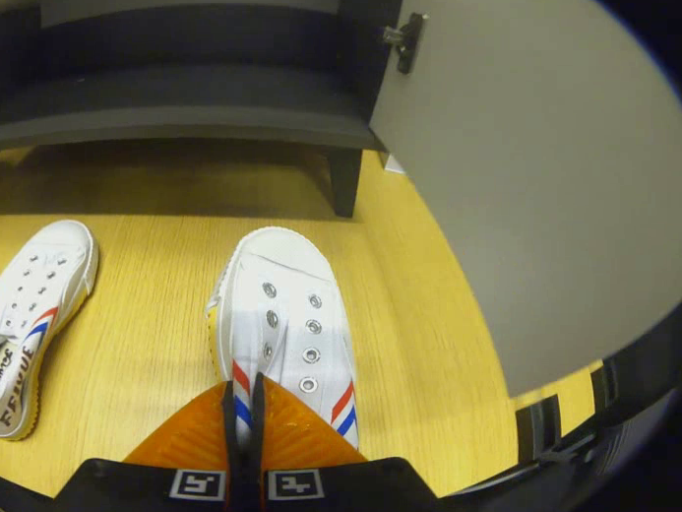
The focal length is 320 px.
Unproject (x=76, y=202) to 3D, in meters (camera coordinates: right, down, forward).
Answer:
(-0.287, -0.071, 0.251)

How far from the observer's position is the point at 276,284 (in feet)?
0.56

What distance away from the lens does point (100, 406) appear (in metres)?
0.15

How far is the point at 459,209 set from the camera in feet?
0.58

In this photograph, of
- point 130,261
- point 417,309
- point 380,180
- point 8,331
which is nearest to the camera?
point 8,331

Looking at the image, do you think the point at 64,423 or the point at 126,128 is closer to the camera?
the point at 64,423

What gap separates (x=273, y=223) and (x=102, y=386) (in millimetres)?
240

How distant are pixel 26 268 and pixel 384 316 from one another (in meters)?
0.32

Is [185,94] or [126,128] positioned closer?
[126,128]

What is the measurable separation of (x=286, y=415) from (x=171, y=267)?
198 millimetres

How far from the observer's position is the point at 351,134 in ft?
0.80

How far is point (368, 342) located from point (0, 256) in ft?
1.25

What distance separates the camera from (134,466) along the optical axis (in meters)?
0.05

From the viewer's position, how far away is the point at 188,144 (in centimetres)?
36.8

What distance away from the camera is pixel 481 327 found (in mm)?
324

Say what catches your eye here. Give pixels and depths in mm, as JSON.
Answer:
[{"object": "shoe cabinet", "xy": [164, 104], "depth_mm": 214}, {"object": "wooden floor", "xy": [144, 347], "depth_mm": 193}]

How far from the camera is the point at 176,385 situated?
0.606ft

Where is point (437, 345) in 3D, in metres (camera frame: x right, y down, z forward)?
(0.099, 0.094, 0.285)
